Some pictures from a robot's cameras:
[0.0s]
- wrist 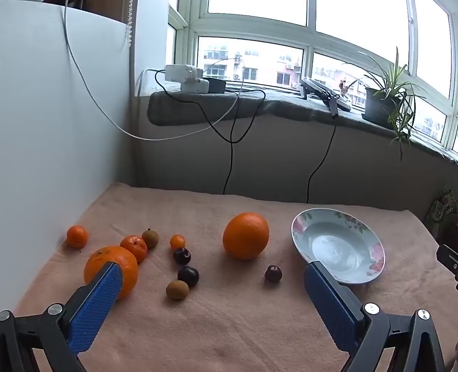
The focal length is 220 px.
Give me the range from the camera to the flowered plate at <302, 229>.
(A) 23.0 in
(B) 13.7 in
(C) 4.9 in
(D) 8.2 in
B
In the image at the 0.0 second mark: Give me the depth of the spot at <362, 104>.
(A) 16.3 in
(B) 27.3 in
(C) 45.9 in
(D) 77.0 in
C
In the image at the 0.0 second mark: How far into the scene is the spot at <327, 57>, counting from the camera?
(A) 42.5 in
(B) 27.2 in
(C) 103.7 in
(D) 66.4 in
A
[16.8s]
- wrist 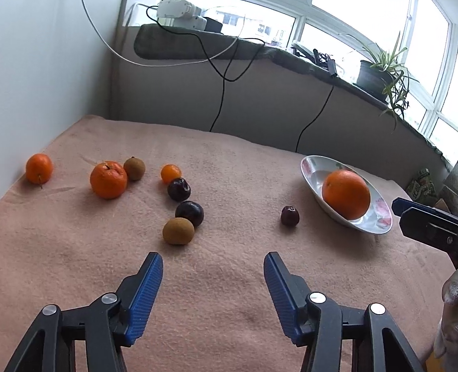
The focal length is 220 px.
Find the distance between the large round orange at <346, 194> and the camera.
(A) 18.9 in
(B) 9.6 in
B
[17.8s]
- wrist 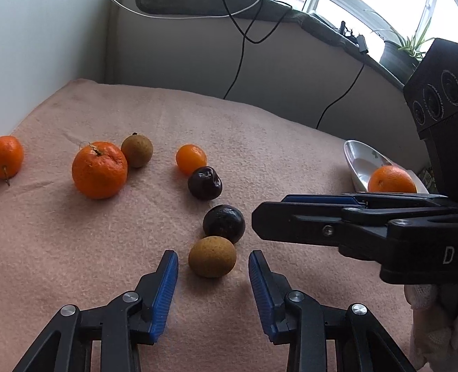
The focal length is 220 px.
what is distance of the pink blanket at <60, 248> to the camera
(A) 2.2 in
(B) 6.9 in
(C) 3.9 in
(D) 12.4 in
C
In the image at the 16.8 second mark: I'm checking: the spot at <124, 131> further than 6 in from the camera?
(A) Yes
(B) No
A
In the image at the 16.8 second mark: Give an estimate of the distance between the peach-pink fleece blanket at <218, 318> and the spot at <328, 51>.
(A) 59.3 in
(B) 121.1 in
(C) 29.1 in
A
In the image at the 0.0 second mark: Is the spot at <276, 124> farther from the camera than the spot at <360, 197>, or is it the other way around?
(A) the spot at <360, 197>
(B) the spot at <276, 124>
A
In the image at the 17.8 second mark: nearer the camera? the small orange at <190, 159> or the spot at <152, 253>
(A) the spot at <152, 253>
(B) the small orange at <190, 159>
A
